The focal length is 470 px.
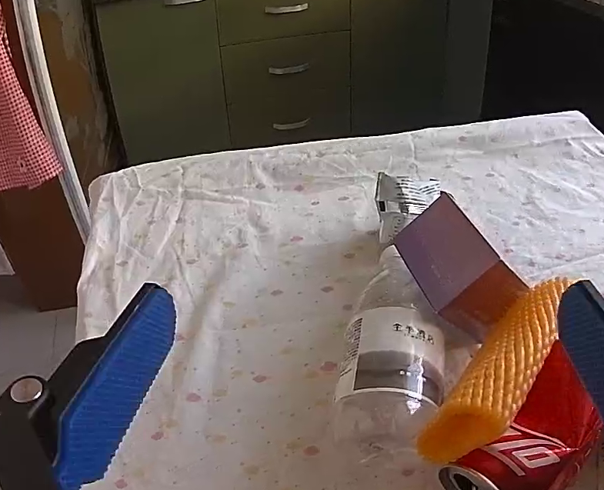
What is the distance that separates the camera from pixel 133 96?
149.6 cm

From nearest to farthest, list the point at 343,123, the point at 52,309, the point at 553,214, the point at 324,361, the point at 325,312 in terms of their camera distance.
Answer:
the point at 324,361
the point at 325,312
the point at 553,214
the point at 52,309
the point at 343,123

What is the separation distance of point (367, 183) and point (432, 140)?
98mm

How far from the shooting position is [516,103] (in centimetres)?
134.2

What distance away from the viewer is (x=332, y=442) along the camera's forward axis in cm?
28.4

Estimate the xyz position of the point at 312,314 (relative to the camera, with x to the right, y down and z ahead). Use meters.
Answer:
(0.008, 0.054, 0.368)

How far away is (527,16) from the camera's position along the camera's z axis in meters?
1.155

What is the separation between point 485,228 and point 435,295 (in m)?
0.167

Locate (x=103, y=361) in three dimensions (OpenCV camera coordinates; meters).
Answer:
(-0.040, 0.024, 0.087)

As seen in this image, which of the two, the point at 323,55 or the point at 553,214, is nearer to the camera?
the point at 553,214

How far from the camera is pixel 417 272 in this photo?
310 mm

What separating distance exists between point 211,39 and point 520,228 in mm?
1315

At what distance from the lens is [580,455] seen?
0.202 m

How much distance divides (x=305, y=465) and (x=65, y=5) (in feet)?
4.093

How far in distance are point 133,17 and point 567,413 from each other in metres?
1.532

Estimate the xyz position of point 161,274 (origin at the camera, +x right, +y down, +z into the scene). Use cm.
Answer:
(-12.5, 2.9, 41.0)

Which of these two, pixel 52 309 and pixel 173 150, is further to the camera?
pixel 173 150

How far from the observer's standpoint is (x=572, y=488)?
9.09 inches

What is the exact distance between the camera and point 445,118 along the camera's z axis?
182.9cm

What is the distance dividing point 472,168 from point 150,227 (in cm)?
35.0

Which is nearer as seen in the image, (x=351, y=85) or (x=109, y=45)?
(x=109, y=45)

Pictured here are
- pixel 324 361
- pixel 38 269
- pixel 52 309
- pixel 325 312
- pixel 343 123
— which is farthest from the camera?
pixel 343 123

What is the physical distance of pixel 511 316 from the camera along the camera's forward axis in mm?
268
